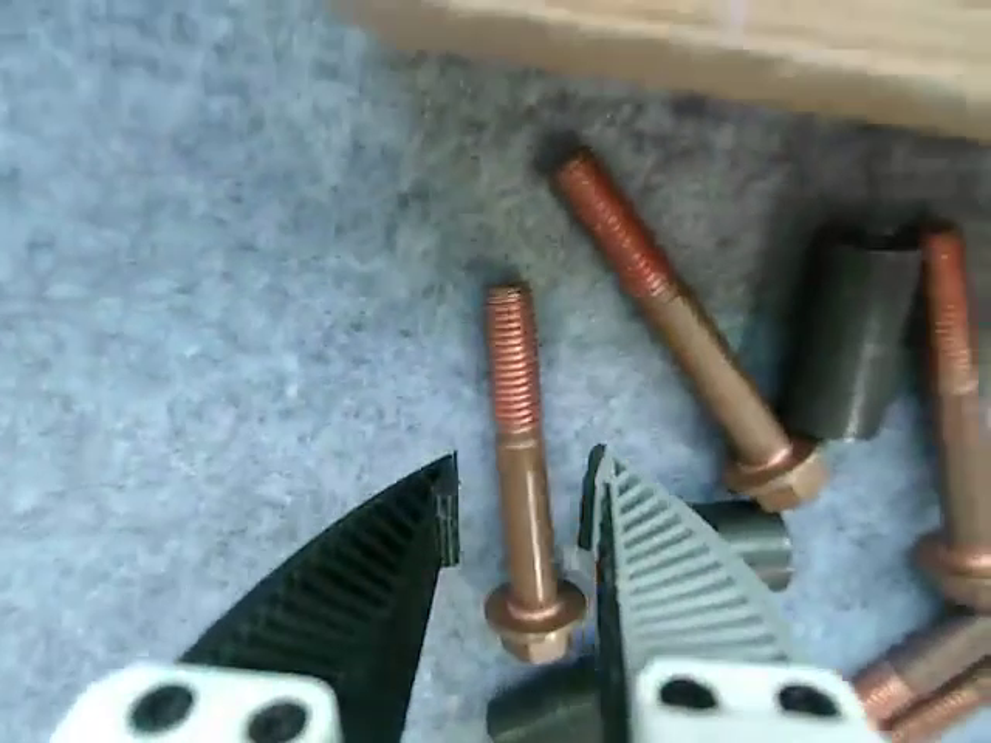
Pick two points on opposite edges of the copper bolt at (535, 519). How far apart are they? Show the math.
True span ≈ 6.2 cm
Opposite edges: (535, 328), (535, 663)
Apparent span = 663 - 328 = 335 px
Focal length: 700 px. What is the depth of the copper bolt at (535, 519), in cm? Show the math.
Depth = focal length · true span / apparent span = 700 · 6.2 / 335 = 13.0 cm
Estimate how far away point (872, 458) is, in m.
0.13
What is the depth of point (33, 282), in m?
0.12
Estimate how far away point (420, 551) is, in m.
0.11
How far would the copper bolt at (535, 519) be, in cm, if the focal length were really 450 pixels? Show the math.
Depth = focal length · true span / apparent span = 450 · 6.2 / 335 = 8.3 cm
